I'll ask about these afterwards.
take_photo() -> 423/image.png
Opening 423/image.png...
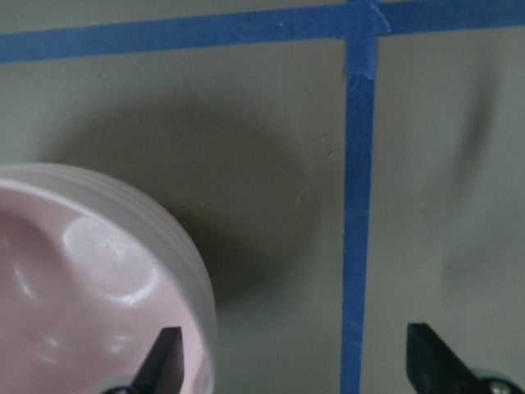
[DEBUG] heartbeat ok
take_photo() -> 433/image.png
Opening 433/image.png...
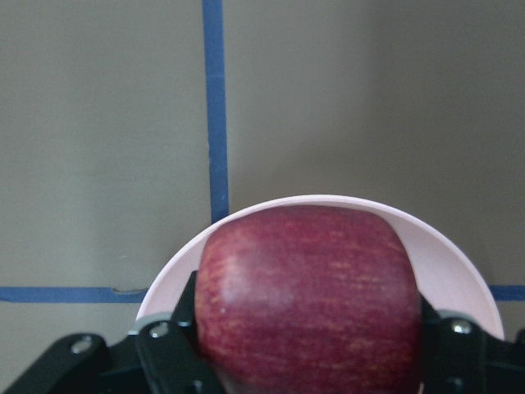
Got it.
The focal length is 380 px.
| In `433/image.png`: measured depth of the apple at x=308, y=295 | 113 millimeters |
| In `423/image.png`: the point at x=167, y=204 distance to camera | 161 millimeters |
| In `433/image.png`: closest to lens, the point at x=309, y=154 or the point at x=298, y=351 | The point at x=298, y=351 |
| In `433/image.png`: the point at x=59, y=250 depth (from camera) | 217 millimeters |
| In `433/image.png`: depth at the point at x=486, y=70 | 196 millimeters |
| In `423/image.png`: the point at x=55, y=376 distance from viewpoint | 165 millimeters |
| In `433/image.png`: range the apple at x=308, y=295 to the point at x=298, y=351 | 16 millimeters |
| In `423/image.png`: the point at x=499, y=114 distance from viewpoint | 133 millimeters |
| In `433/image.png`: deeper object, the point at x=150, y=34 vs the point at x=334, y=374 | The point at x=150, y=34 |
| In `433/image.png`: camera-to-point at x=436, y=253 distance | 191 millimeters |
